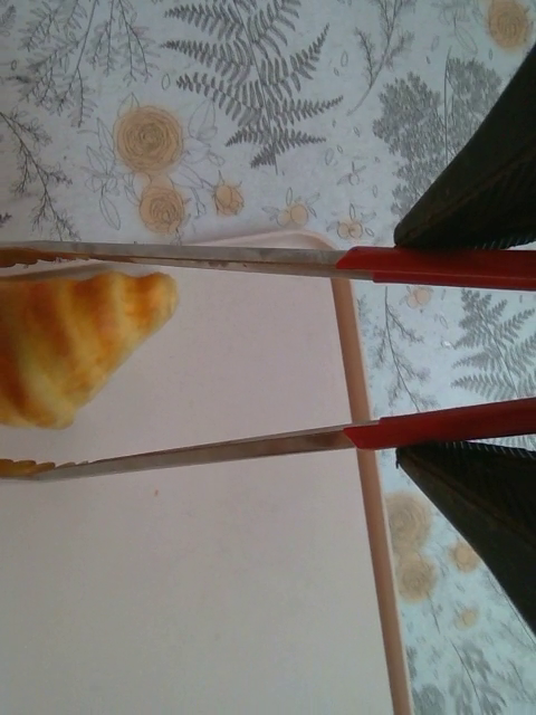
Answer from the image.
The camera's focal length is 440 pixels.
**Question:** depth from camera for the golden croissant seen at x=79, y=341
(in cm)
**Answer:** 21.8

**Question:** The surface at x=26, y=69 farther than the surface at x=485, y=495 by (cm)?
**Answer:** 18.3

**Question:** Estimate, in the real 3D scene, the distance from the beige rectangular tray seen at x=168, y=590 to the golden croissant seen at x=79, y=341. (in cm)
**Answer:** 16.8

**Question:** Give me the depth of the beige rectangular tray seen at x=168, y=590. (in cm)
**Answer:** 27.4

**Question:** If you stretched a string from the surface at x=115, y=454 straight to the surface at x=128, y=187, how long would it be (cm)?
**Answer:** 16.0

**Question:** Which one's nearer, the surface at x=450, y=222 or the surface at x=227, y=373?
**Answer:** surface at x=450, y=222

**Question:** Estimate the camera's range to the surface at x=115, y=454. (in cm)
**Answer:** 26.4

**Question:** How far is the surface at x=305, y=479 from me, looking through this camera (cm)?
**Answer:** 27.8

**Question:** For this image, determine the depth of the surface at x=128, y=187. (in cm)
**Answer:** 25.6

